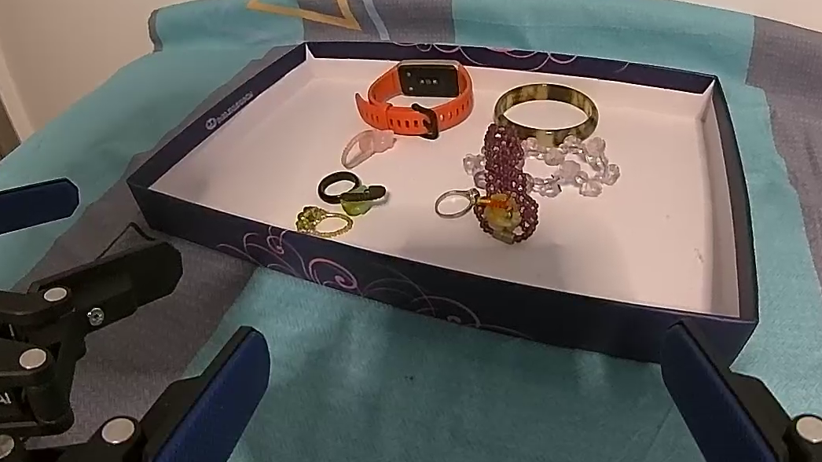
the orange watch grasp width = 7.2 cm
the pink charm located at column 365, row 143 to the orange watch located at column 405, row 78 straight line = 6.5 cm
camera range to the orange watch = 31.3 cm
